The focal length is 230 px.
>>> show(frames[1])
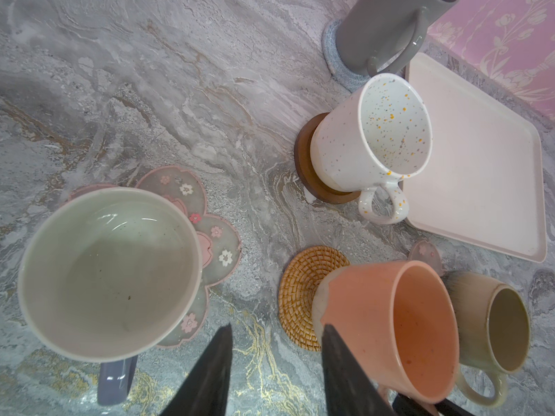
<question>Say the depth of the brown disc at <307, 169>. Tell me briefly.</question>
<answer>Roughly 0.274 m from the viewpoint.</answer>
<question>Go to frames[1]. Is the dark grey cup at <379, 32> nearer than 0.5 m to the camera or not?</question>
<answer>yes</answer>
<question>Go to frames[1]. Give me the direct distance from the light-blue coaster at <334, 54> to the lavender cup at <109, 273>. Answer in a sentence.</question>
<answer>My estimate is 0.350 m.</answer>
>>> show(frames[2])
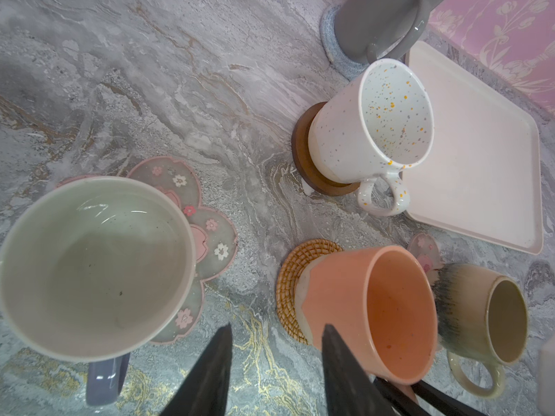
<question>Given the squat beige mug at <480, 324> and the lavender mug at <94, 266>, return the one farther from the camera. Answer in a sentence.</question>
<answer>The more distant is the squat beige mug.</answer>
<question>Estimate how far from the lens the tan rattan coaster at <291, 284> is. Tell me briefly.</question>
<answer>Around 0.252 m.</answer>
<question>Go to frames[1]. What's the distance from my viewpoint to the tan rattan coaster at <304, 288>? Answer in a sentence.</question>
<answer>The depth is 0.263 m.</answer>
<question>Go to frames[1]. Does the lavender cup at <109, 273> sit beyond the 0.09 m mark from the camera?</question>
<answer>yes</answer>
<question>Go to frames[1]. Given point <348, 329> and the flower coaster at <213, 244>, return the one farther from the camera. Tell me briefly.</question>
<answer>Farther: the flower coaster at <213, 244></answer>
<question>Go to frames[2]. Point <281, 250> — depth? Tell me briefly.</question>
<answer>Around 0.257 m.</answer>
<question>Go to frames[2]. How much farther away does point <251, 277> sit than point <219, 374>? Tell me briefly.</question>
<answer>Around 0.166 m, I think.</answer>
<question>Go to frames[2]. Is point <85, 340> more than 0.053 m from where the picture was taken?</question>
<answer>yes</answer>
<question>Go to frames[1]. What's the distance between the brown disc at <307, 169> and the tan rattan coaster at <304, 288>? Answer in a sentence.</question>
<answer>That's roughly 0.127 m.</answer>
